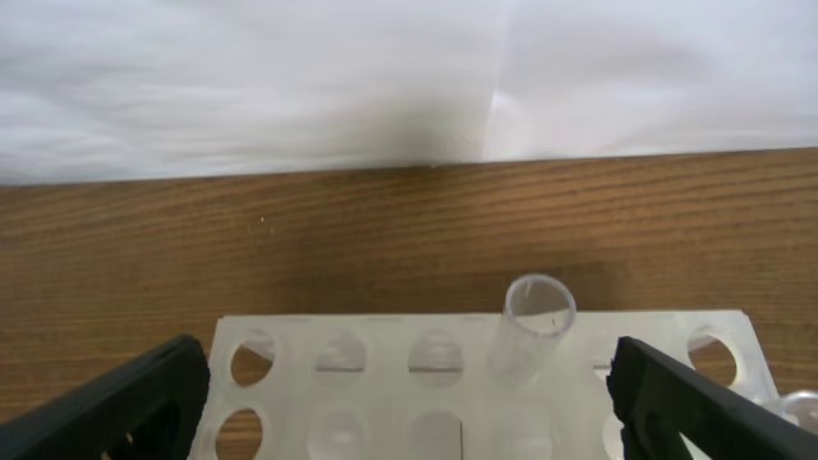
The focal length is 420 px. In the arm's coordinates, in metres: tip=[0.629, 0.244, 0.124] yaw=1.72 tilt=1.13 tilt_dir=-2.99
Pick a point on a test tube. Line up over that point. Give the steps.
Test tube: pixel (515, 364)
Where the gripper would land: (421, 389)
Offset right in the picture ≈ 0.030 m
Offset up in the picture ≈ 0.009 m
Picture right, in the arm's axes = (cos(yaw), sin(yaw)) = (cos(1.72), sin(1.72)) = (-0.149, 0.989)
Picture up, in the arm's axes = (-sin(yaw), cos(yaw)) = (-0.989, -0.149)
Move = offset right × picture right + offset up × picture up = 0.030 × (-0.149, 0.989) + 0.009 × (-0.989, -0.149) = (-0.013, 0.028) m
Target = tip + move = (0.629, 0.244) + (-0.013, 0.028) = (0.616, 0.272) m
Length of the move = √((-0.013)² + 0.028²) = 0.031 m
Already lined up (within 0.02 m)? 0.031 ≥ 0.02, so no
